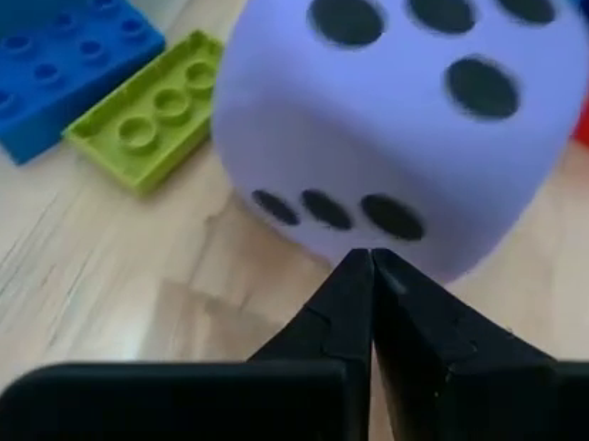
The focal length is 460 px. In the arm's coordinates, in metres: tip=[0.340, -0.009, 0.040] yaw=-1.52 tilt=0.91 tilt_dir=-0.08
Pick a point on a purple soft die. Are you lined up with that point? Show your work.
Purple soft die: at (404, 80)
Spot straight below the gripper: (342, 323)
Offset right in the image ≈ -0.001 m
Offset up in the image ≈ 0.028 m
Image right, in the arm's axes = (cos(yaw), sin(yaw)) = (cos(-1.52), sin(-1.52)) = (0.051, -0.999)
Image up, in the arm's axes = (-sin(yaw), cos(yaw)) = (0.999, 0.051)
Move = offset right * image right + offset up * image up = -0.001 * (0.051, -0.999) + 0.028 * (0.999, 0.051) = (0.028, 0.002) m
New position = tip + move = (0.340, -0.009) + (0.028, 0.002) = (0.368, -0.007) m
Length of the move = sqrt(0.028^2 + 0.002^2) = 0.028 m
Lined up (within 0.02 m)? 0.028 >= 0.02, so no
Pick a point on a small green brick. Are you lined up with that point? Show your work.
Small green brick: at (141, 130)
Spot straight below the gripper: (342, 323)
Offset right in the image ≈ -0.072 m
Offset up in the image ≈ 0.061 m
Image right, in the arm's axes = (cos(yaw), sin(yaw)) = (cos(-1.52), sin(-1.52)) = (0.051, -0.999)
Image up, in the arm's axes = (-sin(yaw), cos(yaw)) = (0.999, 0.051)
Move = offset right * image right + offset up * image up = -0.072 * (0.051, -0.999) + 0.061 * (0.999, 0.051) = (0.057, 0.075) m
New position = tip + move = (0.340, -0.009) + (0.057, 0.075) = (0.397, 0.066) m
Length of the move = sqrt(0.057^2 + 0.075^2) = 0.094 m
Lined up (within 0.02 m)? 0.094 >= 0.02, so no
